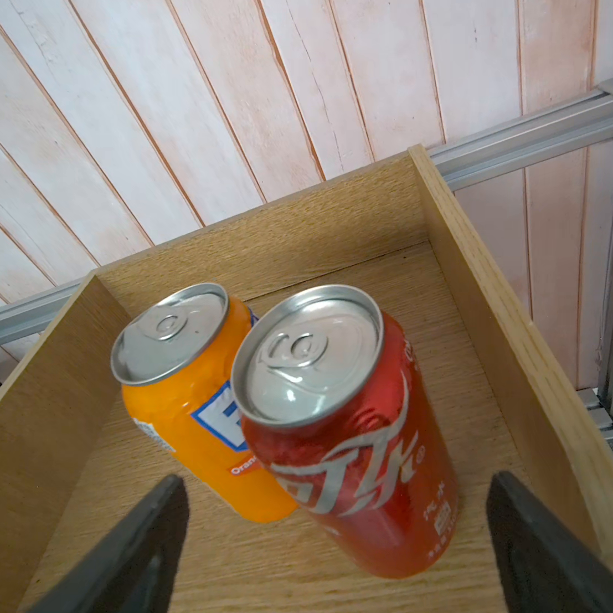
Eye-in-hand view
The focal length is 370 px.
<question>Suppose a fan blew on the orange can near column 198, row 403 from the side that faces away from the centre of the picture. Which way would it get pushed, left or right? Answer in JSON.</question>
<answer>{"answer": "right"}</answer>
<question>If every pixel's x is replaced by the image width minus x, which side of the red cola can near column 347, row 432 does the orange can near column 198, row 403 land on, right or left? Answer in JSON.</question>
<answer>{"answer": "right"}</answer>
